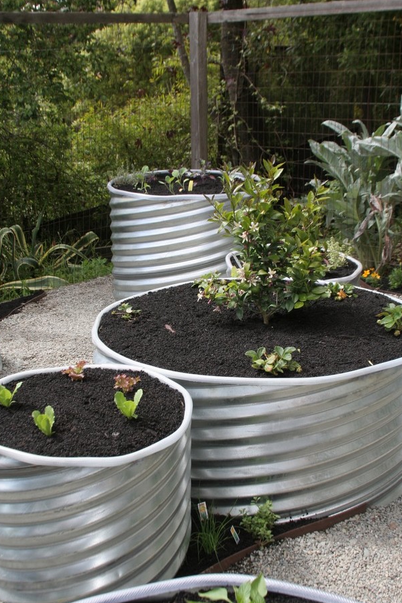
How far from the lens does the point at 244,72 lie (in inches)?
275

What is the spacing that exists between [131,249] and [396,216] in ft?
10.4

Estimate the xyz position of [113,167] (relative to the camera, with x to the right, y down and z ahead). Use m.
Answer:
(-0.89, -1.37, 6.68)

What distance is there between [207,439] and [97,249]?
4.56 meters

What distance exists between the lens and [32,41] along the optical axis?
19.8 feet

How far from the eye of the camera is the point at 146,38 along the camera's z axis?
739cm

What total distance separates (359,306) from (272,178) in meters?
0.84

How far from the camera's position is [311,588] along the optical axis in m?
1.60

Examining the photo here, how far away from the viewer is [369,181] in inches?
209

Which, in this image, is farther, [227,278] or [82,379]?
[227,278]

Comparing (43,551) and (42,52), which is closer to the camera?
(43,551)

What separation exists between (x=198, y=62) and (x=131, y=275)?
7.97 ft

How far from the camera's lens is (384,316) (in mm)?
3018

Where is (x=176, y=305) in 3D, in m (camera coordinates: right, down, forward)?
(-0.12, 0.02, 3.24)

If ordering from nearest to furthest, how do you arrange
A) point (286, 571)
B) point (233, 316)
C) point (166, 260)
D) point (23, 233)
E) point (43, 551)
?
point (43, 551), point (286, 571), point (233, 316), point (166, 260), point (23, 233)

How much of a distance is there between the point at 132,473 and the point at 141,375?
1.91 ft

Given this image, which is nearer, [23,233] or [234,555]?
[234,555]

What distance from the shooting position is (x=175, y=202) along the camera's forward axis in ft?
15.0

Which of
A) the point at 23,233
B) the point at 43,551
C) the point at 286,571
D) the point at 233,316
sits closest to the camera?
the point at 43,551

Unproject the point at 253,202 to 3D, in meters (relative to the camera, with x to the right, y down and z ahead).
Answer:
(0.23, -0.43, 2.83)

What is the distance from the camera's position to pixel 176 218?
4.57 meters

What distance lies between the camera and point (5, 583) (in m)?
1.98

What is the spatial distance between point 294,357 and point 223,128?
16.2ft
